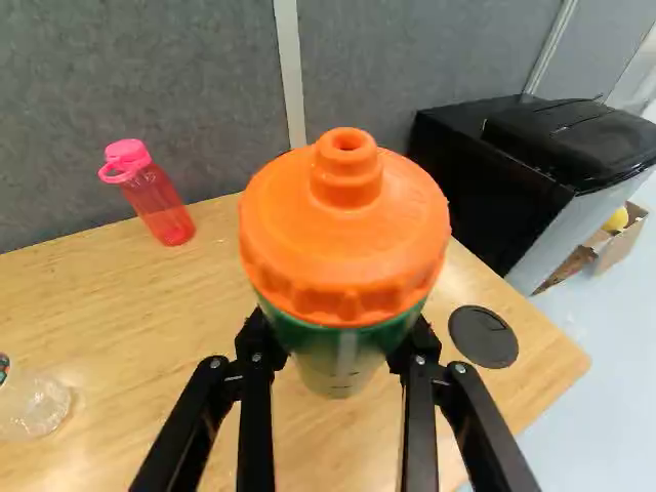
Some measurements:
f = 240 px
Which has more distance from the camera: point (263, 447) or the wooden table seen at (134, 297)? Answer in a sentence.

Comparing the wooden table seen at (134, 297) with point (263, 447), the object at greater depth is the wooden table seen at (134, 297).

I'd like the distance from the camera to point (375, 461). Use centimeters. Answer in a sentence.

Relative to the camera, point (375, 461) sits at a depth of 25.0 cm.

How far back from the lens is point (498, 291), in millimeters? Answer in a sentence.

The z-distance from the camera to point (498, 291) is 396 mm.

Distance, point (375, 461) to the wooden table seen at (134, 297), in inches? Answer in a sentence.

The vector from point (375, 461) to the wooden table seen at (134, 297) has a length of 15.8 in.

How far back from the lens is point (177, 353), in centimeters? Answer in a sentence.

Relative to the camera, point (177, 353) sits at a depth of 32.0 cm.

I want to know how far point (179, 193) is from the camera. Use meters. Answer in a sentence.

The z-distance from the camera to point (179, 193) is 0.530 m.

